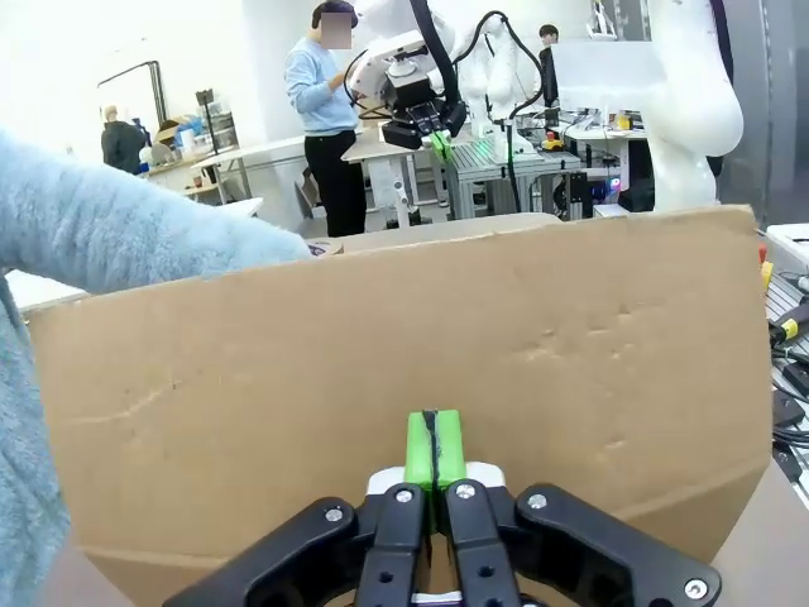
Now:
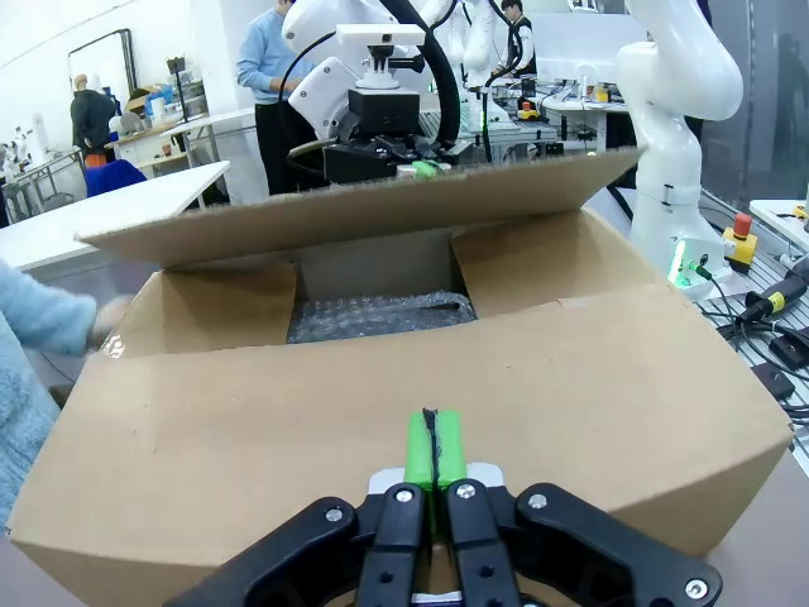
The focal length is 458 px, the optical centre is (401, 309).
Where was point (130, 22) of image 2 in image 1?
[158, 54]
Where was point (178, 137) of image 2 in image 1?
[209, 169]
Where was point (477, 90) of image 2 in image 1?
[501, 122]
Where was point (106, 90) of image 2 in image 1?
[136, 121]
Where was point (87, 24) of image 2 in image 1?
[115, 56]
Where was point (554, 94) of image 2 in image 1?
[577, 123]
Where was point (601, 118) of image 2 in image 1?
[623, 145]
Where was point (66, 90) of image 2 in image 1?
[96, 121]
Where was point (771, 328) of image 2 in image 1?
[785, 354]
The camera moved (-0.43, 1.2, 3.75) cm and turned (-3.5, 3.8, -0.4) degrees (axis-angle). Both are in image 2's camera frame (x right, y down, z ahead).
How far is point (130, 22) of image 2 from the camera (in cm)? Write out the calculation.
Match in image 1: (158, 54)
Lens distortion: too large to triangulate
Estimated depth ≈ 373.7 cm
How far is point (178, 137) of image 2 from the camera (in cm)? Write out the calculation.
Match in image 1: (209, 169)
Lens distortion: too large to triangulate
Estimated depth ≈ 308.1 cm
